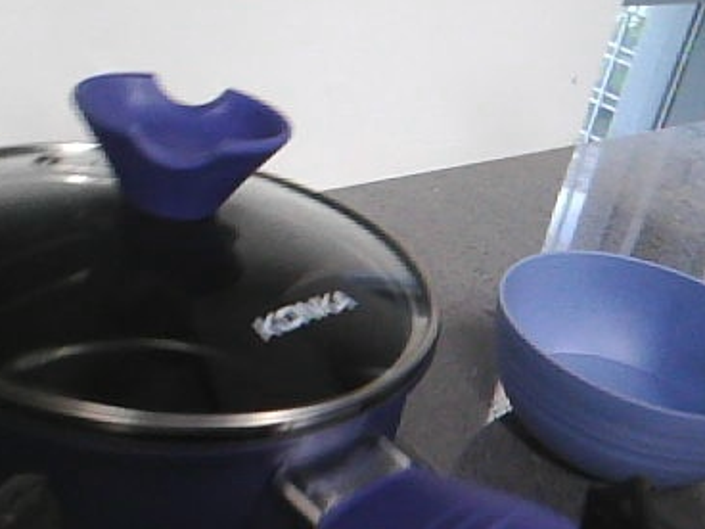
does the spot at (638, 468) sit further than 18 cm away from the lens
1) Yes
2) No
=> 1)
What's the straight distance from the spot at (52, 512) over to the spot at (250, 48)?
1) 52.3 cm
2) 36.1 cm
=> 1)
What's the z-distance of the spot at (579, 363) from the camera?
1) 51.7 cm
2) 31.1 cm
3) 85.9 cm
4) 142.8 cm
=> 1)
Depth of the spot at (236, 114) from the viewer?
1) 19.0 cm
2) 27.8 cm
=> 2)
What's the camera depth reading for the spot at (250, 48)?
1) 37.9 cm
2) 59.8 cm
3) 24.1 cm
4) 15.3 cm
=> 2)
Let me know the depth of the spot at (692, 255).
1) 71.5 cm
2) 174.5 cm
3) 45.8 cm
4) 111.7 cm
=> 1)
Quick sanity check: the spot at (410, 351) more than 11 cm out from the camera?
1) Yes
2) No
=> 1)
